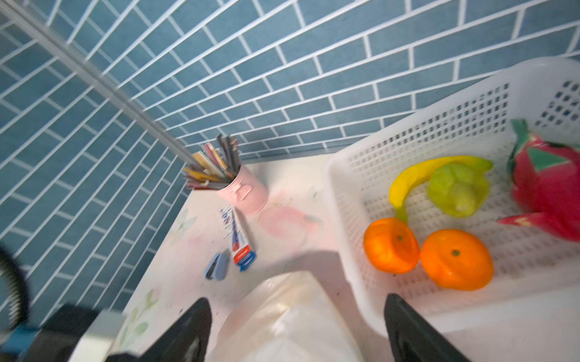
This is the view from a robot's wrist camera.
To line the gripper up with the banana located at (414, 179), it needs to move 213 mm to the right.
From the fingertips, the distance to the white basket located at (407, 141) comes to 338 mm.
Projected onto the approach axis, the distance from the fingertips to the green fruit located at (455, 190) comes to 197 mm.
